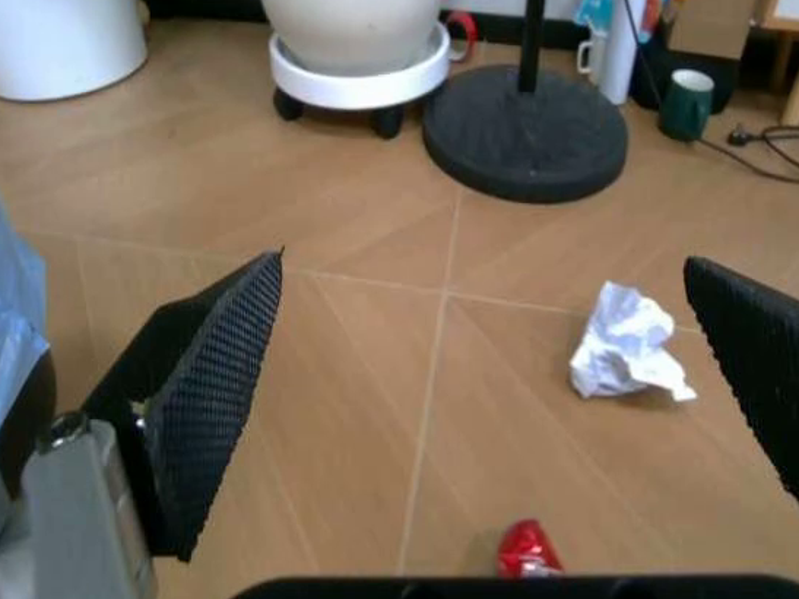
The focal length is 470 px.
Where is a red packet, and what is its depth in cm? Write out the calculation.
Location: (528, 548)
Edge pixels: (498, 547), (552, 547)
Size in pixels = 552 - 498 = 54 px
Real size ≈ 4.8 cm
Depth = focal length × real size / size in pixels = 470 × 4.8 / 54 = 41.8 cm
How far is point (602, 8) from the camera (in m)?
1.116
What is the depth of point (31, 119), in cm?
101.2
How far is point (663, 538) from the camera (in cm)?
47.5
